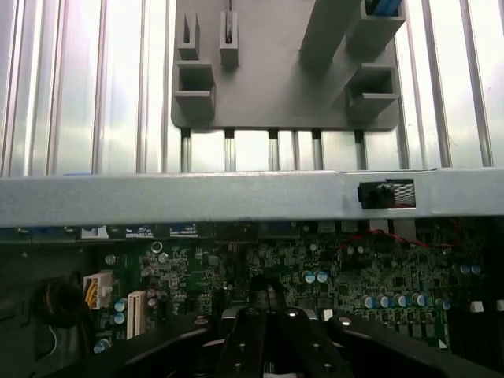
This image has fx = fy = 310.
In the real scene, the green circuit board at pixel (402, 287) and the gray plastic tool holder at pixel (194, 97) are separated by 22 centimeters, point to point.
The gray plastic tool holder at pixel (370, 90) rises 5 centimeters from the table.
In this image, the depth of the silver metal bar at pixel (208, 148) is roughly 28 centimeters.
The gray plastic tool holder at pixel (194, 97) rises 5 centimeters from the table.
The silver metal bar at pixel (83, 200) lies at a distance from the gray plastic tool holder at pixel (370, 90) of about 25 centimeters.
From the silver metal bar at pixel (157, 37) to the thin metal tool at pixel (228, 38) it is 8 centimeters.
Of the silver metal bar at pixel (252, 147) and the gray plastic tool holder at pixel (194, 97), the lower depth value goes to the gray plastic tool holder.
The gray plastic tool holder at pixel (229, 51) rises 3 centimeters from the table.
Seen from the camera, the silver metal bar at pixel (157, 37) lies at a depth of 30 centimeters.
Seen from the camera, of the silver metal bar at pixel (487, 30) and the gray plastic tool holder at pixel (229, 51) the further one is the silver metal bar.
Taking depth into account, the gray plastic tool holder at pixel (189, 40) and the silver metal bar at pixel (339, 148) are 16 centimeters apart.
